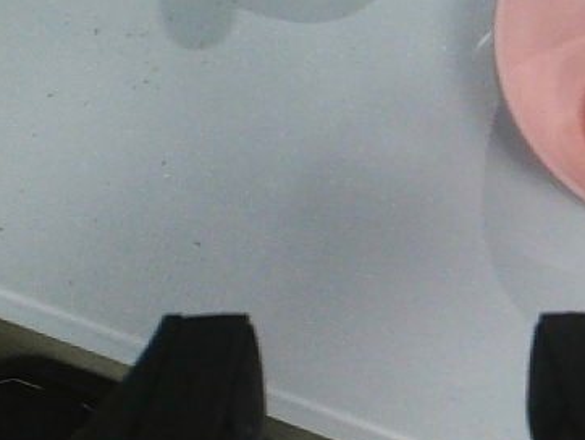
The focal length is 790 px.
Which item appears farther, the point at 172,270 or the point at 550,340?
the point at 172,270

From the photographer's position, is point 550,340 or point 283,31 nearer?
point 550,340

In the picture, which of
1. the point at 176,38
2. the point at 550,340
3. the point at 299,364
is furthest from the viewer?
the point at 176,38

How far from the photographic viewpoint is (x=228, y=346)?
0.337ft

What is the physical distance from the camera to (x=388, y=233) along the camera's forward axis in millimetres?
308

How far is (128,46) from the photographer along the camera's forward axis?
324 millimetres

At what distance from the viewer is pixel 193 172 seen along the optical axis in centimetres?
31.5

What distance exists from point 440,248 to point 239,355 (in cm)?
21.4

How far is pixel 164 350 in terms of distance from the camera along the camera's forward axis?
0.340 feet

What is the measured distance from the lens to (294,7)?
324 mm

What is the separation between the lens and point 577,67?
30.1cm

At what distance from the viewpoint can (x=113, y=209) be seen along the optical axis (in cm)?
31.4

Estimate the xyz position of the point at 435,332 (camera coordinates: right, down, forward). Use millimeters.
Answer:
(54, 43, 302)

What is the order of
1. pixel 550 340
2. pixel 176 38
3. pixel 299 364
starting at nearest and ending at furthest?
pixel 550 340 → pixel 299 364 → pixel 176 38

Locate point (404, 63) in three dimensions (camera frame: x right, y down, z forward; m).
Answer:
(0.046, -0.063, 0.318)

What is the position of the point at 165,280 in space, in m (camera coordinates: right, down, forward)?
(-0.047, 0.022, 0.310)

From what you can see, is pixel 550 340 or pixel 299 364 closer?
pixel 550 340

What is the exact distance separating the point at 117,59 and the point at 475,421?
197 mm

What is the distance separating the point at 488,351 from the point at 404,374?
33 millimetres

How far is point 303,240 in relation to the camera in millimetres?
310

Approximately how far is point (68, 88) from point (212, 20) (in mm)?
62

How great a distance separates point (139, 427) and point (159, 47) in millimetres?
253

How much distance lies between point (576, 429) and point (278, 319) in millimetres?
221
